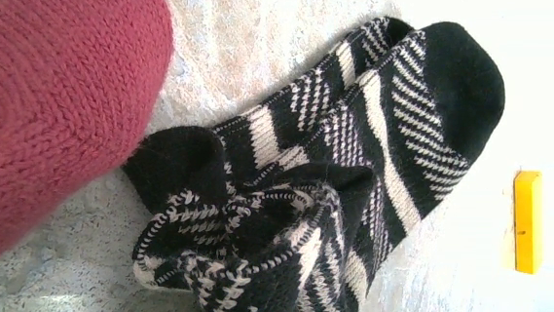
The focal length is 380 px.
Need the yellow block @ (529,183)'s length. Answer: Approximately 9.5 cm
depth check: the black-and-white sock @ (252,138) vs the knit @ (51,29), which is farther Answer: The black-and-white sock
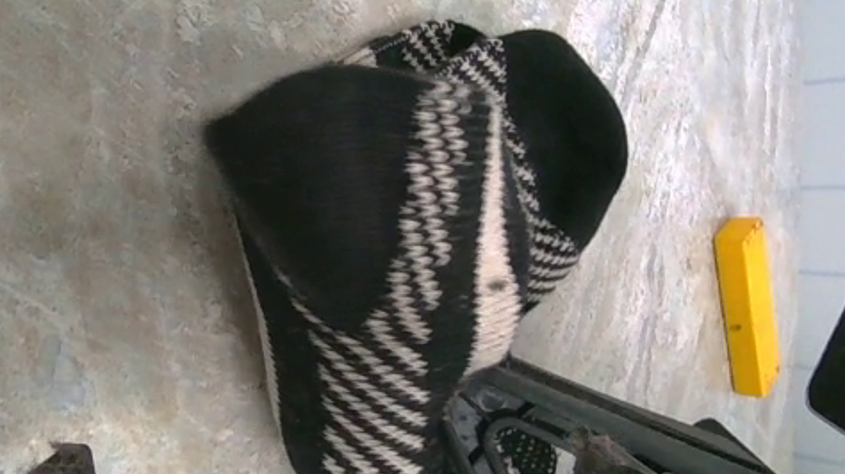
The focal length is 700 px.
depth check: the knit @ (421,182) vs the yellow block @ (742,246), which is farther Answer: The yellow block
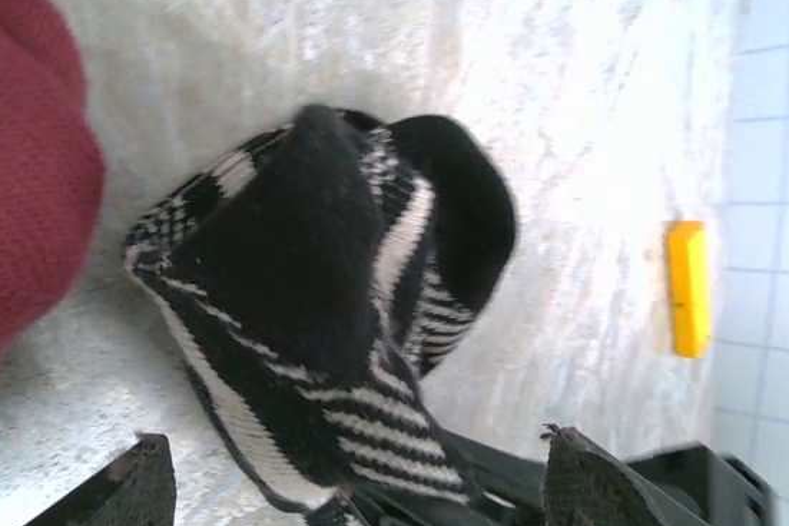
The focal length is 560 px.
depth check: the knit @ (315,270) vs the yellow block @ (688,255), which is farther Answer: The yellow block
